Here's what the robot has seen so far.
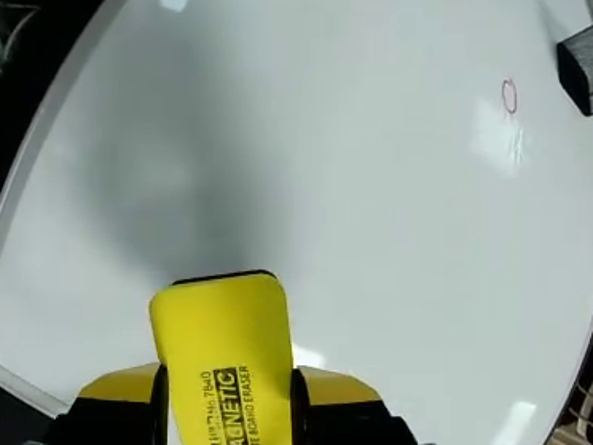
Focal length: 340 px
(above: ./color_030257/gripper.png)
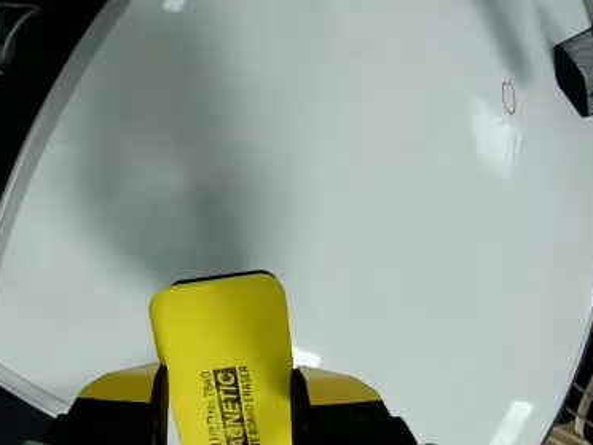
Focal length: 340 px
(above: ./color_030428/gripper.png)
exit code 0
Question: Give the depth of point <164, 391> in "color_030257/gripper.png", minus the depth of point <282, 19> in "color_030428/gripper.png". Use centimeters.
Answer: -10.6

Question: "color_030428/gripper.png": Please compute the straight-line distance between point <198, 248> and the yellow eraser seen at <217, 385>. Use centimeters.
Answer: 9.5

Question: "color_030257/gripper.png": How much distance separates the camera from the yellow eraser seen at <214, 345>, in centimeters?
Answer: 9.7

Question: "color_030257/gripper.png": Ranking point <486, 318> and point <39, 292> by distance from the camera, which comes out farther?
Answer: point <486, 318>

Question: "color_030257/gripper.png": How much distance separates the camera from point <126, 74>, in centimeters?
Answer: 16.8

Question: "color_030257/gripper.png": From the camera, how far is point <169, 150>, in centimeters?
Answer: 17.3

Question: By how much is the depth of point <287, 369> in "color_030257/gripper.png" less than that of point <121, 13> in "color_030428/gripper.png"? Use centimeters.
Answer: 6.4

